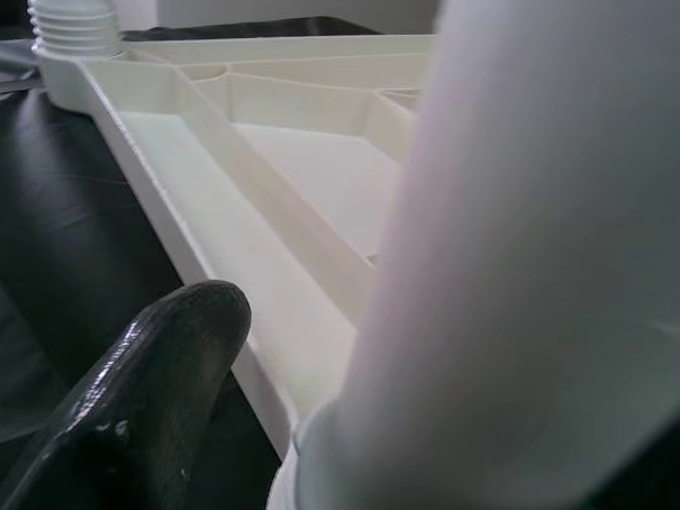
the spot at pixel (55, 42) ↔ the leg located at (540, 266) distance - 11.9 in
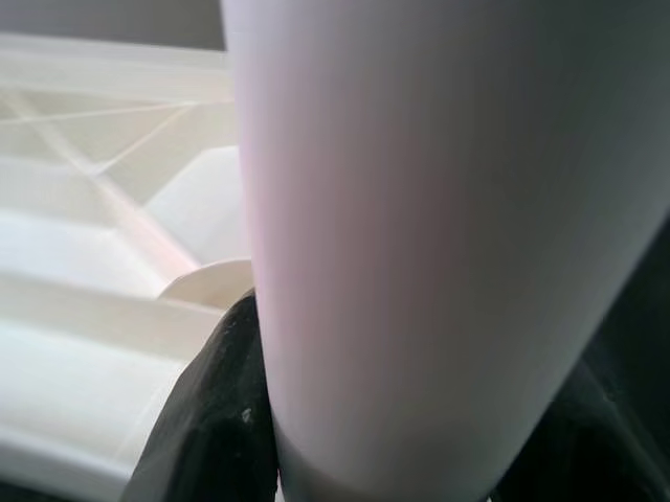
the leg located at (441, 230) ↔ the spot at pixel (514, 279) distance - 0.4 in
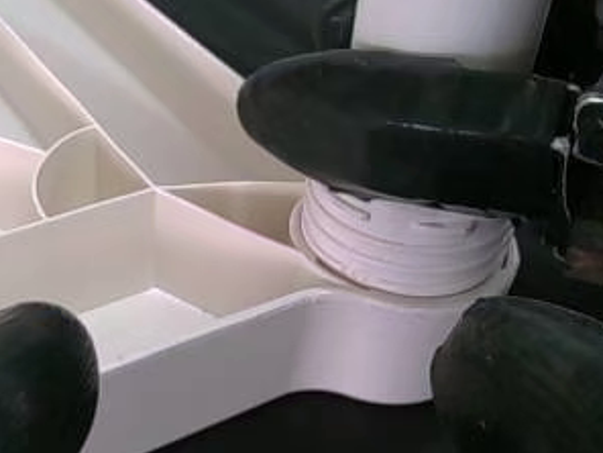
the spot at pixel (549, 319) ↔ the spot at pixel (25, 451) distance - 2.1 in
